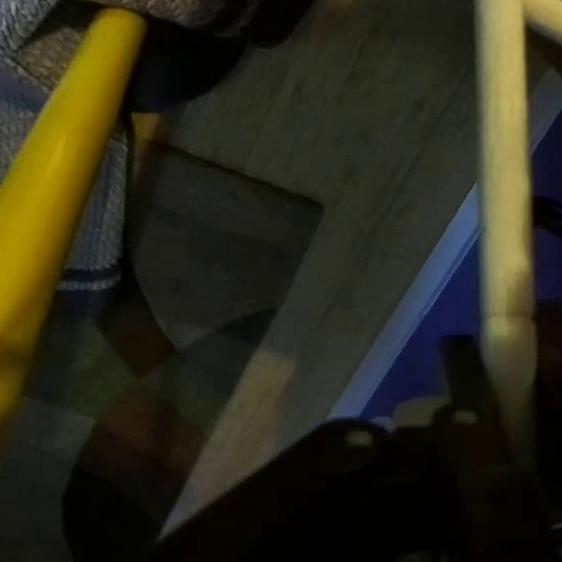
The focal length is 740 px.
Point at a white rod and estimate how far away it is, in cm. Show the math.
Location: (501, 19)
Edges: (481, 201), (530, 200)
Apparent size = sqrt((530 - 481)^2 + (201 - 200)^2) = 49 px
Real size: about 1.0 cm
Depth = focal length * real size / apparent size = 740 * 1.0 / 49 = 15.1 cm
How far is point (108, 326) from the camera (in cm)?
143.5
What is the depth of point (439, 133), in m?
1.267
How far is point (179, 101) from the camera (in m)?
1.185
